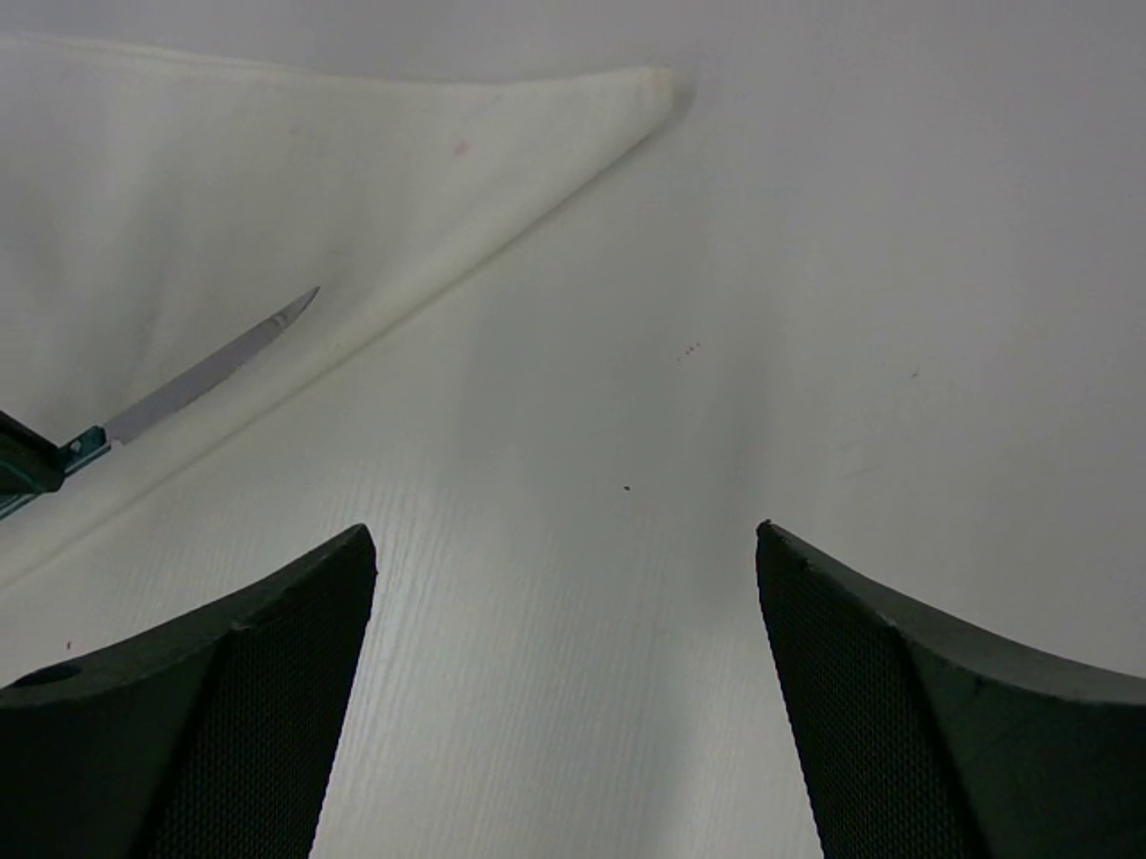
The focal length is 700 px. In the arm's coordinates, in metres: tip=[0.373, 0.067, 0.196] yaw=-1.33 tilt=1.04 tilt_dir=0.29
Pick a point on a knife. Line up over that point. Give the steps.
Knife: at (33, 466)
Where the gripper would land: (602, 540)
Offset right in the picture ≈ -0.250 m
Offset up in the picture ≈ 0.035 m
Picture right, in the arm's axes = (cos(yaw), sin(yaw)) = (cos(-1.33), sin(-1.33)) = (0.238, -0.971)
Picture up, in the arm's axes = (-sin(yaw), cos(yaw)) = (0.971, 0.238)
Move = offset right * picture right + offset up * picture up = -0.250 * (0.238, -0.971) + 0.035 * (0.971, 0.238) = (-0.026, 0.251) m
Target = tip + move = (0.373, 0.067) + (-0.026, 0.251) = (0.347, 0.318) m
Length of the move = sqrt((-0.026)^2 + 0.251^2) = 0.252 m
Lined up before the move (within 0.02 m)? 0.252 >= 0.02, so no
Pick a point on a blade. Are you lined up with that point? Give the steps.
Blade: at (192, 383)
Where the gripper would land: (602, 540)
Offset right in the picture ≈ -0.211 m
Offset up in the picture ≈ 0.083 m
Picture right, in the arm's axes = (cos(yaw), sin(yaw)) = (cos(-1.33), sin(-1.33)) = (0.238, -0.971)
Picture up, in the arm's axes = (-sin(yaw), cos(yaw)) = (0.971, 0.238)
Move = offset right * picture right + offset up * picture up = -0.211 * (0.238, -0.971) + 0.083 * (0.971, 0.238) = (0.030, 0.225) m
Target = tip + move = (0.373, 0.067) + (0.030, 0.225) = (0.403, 0.292) m
Length of the move = sqrt(0.030^2 + 0.225^2) = 0.227 m
Lined up (within 0.02 m)? 0.227 >= 0.02, so no
